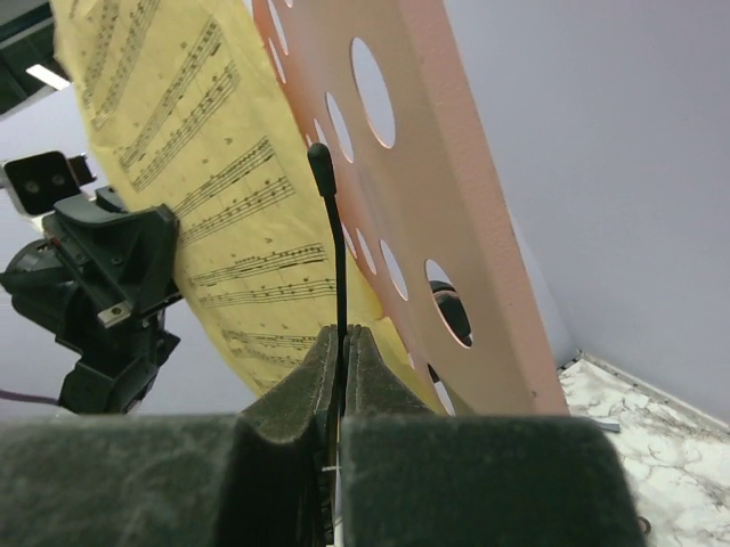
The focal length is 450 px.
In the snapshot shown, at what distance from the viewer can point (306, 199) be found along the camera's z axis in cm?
19.2

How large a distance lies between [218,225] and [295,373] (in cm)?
15.9

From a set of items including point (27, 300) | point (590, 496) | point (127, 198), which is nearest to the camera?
point (590, 496)

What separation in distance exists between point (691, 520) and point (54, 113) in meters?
1.085

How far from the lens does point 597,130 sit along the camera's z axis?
58.7cm

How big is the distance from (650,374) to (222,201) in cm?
82.7

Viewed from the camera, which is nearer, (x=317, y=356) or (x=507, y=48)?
(x=317, y=356)

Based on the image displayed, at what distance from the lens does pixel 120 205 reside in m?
0.315

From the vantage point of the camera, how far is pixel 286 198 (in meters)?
0.198

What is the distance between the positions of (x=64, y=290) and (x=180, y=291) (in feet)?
0.442

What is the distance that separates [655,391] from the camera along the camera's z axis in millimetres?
773

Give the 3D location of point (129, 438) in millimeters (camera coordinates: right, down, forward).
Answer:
(-17, 12, 32)

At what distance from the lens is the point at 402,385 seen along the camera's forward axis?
0.091m

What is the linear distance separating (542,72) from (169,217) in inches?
22.32

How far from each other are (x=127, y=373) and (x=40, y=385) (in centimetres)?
52.1

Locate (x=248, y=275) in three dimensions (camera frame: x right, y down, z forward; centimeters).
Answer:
(-6.6, -0.1, 24.6)

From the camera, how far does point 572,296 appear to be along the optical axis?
0.891 metres

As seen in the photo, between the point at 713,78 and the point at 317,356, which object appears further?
the point at 713,78

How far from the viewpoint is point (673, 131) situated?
48.9 cm

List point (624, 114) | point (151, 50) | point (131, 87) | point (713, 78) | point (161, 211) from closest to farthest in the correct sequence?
point (151, 50) < point (131, 87) < point (161, 211) < point (713, 78) < point (624, 114)

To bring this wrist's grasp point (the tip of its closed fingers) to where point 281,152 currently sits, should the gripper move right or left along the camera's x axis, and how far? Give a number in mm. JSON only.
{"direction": "left", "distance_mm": 30}

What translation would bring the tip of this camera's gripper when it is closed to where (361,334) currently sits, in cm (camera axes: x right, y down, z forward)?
(0.4, -0.3, -2.0)

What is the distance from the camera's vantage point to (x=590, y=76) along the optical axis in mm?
550

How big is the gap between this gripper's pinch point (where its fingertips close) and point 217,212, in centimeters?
12.1

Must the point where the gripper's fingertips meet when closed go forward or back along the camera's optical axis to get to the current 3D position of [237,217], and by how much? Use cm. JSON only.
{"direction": "forward", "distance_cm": 7.4}

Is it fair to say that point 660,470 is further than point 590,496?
Yes

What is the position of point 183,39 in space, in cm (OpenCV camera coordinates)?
(-7.5, -9.6, 17.9)
